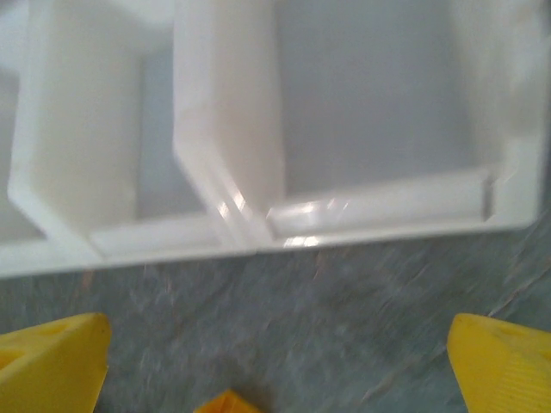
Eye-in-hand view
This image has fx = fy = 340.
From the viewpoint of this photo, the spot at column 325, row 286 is 18.4 cm away.
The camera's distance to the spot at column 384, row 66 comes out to 18.8 cm.
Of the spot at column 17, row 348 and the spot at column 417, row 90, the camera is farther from the spot at column 417, row 90.
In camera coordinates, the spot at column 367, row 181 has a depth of 18.2 cm.
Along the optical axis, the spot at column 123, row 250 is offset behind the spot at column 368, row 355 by 3.3 cm.
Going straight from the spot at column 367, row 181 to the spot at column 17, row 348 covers 15.7 cm.
